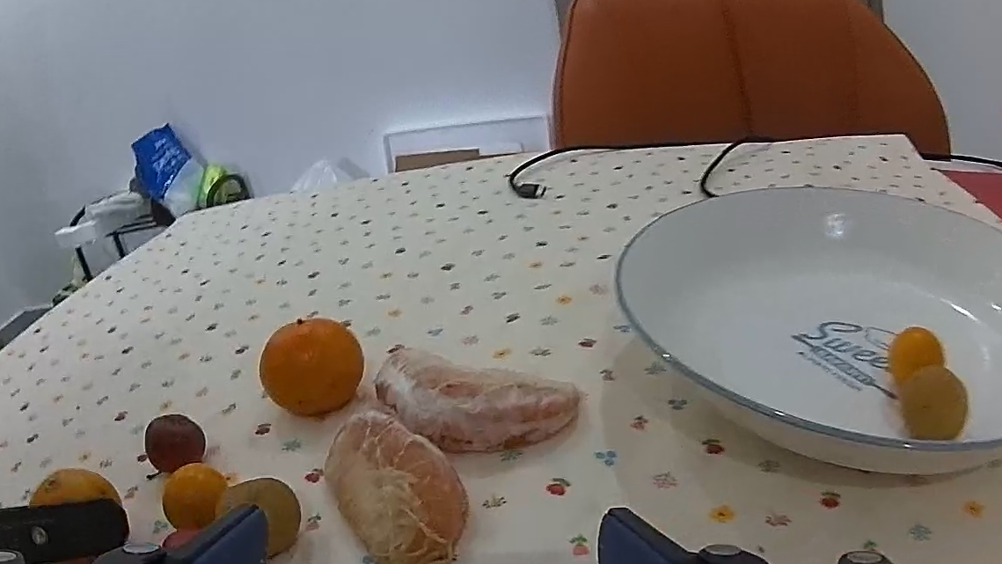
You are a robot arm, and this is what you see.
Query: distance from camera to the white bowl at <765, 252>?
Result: 11.1 inches
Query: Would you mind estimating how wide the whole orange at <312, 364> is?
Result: 1.8 inches
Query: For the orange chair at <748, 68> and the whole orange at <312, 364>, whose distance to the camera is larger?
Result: the orange chair
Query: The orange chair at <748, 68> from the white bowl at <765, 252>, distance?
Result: 19.1 inches
